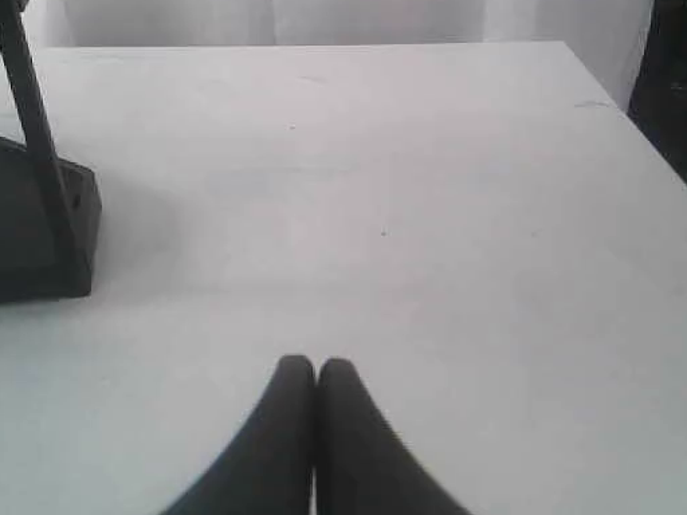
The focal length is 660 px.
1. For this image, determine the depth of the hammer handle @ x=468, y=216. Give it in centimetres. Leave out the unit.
hammer handle not visible
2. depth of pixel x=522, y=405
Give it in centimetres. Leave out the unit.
31.6
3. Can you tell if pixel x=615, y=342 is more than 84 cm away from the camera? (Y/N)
N
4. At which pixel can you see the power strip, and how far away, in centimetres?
no power strip visible
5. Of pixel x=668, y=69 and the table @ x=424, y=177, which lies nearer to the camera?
table @ x=424, y=177
